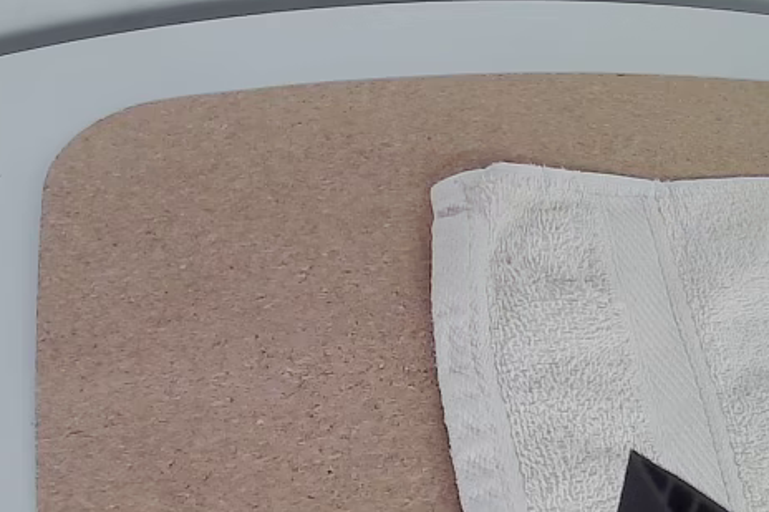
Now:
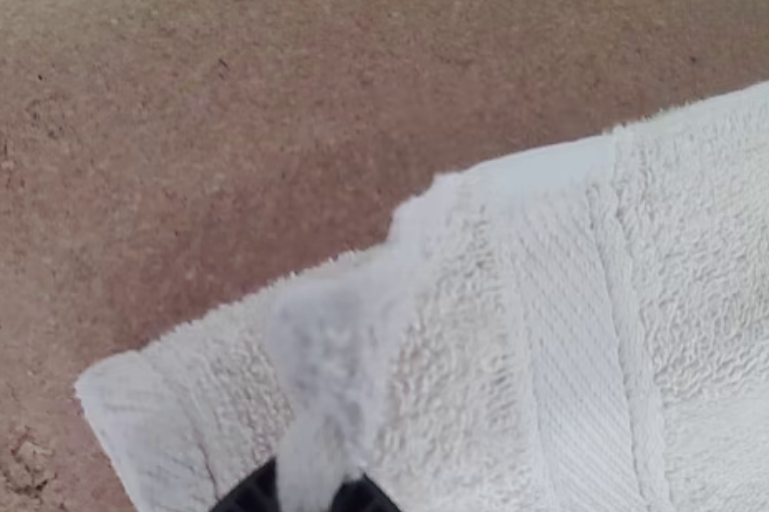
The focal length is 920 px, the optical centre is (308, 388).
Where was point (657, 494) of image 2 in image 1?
out of view
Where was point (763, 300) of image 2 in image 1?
out of view
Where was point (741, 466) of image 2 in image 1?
out of view
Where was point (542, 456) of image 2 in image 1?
out of view
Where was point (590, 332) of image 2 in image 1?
out of view
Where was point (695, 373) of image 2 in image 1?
out of view
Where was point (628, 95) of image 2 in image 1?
out of view
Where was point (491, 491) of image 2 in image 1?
out of view
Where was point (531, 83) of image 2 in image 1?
out of view
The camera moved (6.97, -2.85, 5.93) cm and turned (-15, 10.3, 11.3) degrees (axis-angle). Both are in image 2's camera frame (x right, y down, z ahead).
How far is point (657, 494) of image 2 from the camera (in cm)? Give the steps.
Same point in image 1: out of view, so can't triangulate
Estimated depth ≈ 16.2 cm
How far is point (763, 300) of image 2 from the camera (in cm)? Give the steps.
Same point in image 1: out of view, so can't triangulate
Estimated depth ≈ 16.7 cm
